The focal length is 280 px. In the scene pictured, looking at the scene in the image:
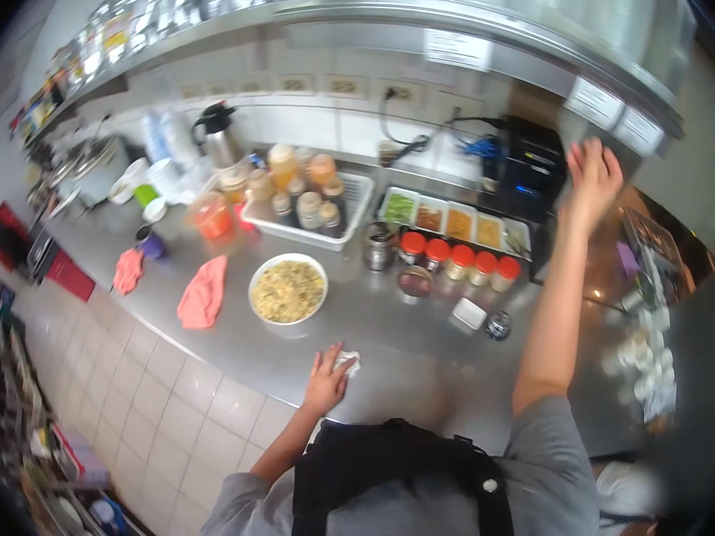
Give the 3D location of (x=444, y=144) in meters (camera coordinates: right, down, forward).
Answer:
(0.248, -0.352, 0.698)

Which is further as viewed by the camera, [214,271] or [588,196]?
[214,271]

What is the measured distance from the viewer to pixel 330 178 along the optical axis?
706 mm

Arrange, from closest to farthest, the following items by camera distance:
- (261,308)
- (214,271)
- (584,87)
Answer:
1. (584,87)
2. (261,308)
3. (214,271)

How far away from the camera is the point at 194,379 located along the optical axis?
1441 mm

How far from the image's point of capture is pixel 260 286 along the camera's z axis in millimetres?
673

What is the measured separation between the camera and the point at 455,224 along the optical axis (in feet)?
2.578

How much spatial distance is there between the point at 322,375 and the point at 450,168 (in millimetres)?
659

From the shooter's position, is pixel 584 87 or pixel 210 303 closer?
pixel 584 87

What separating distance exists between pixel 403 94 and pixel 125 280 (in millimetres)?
1075

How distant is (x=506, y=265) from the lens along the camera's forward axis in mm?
688

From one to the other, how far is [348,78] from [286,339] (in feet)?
2.403

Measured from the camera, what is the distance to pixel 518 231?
765 mm

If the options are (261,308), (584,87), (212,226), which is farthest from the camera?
(212,226)

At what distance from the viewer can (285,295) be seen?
0.653 m

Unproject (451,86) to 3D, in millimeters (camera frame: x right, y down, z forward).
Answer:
(225, -437, 527)

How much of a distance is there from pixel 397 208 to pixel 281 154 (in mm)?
381

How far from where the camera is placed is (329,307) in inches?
32.25

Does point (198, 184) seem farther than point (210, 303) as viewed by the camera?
Yes

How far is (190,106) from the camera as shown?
2.417 feet

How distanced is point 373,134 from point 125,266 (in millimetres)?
987

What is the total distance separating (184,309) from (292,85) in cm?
73.4

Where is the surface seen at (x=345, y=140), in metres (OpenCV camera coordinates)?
(-0.039, -0.391, 0.781)
